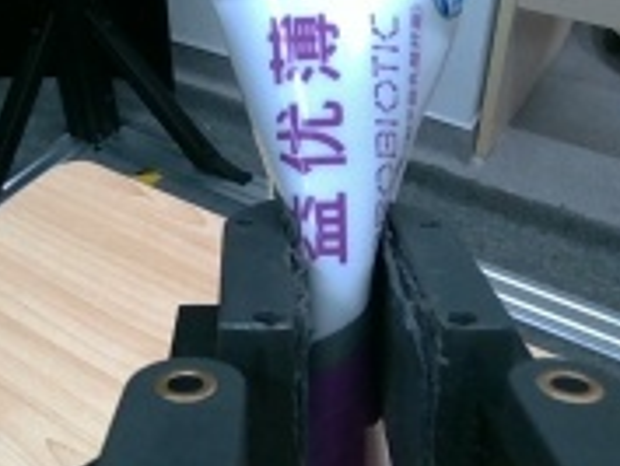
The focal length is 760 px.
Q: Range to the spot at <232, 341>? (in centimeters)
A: approximately 7.6 centimeters
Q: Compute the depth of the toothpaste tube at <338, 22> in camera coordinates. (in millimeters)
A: approximately 83 millimeters
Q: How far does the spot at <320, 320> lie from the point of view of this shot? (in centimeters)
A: approximately 9.3 centimeters
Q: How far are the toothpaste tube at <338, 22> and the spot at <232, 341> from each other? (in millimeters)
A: approximately 36 millimeters
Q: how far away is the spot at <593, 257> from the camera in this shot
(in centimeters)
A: approximately 131.9 centimeters
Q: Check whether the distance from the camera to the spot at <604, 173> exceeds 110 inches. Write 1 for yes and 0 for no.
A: 0
